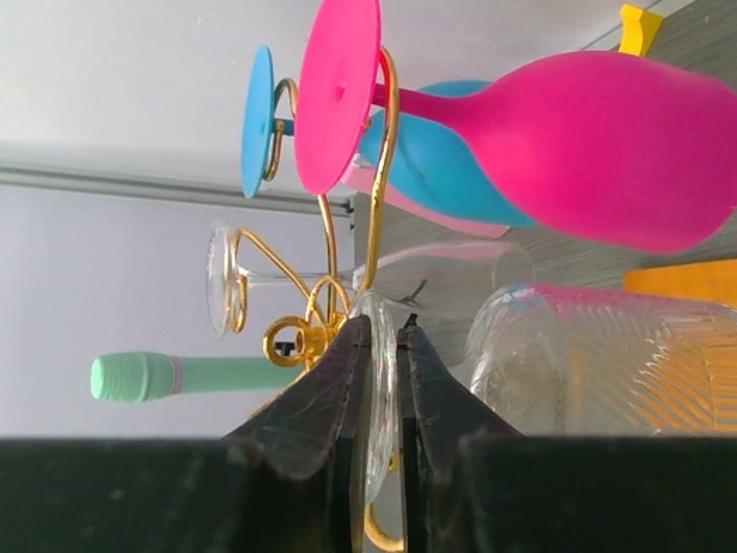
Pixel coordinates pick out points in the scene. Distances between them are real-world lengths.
| direct distance the spot at 266,140–the spot at 515,168 | 12.1 centimeters. |
| deeper of the spot at 342,427 and the spot at 480,118 | The spot at 480,118. |
| which nearer the spot at 210,4 or the spot at 266,140 | The spot at 266,140. |
| depth reading for the spot at 463,120 | 23.4 centimeters. |
| nearer of the spot at 318,435 and the spot at 515,168 | The spot at 318,435. |
| dist the spot at 480,118 to the spot at 463,120 | 0.7 centimeters. |
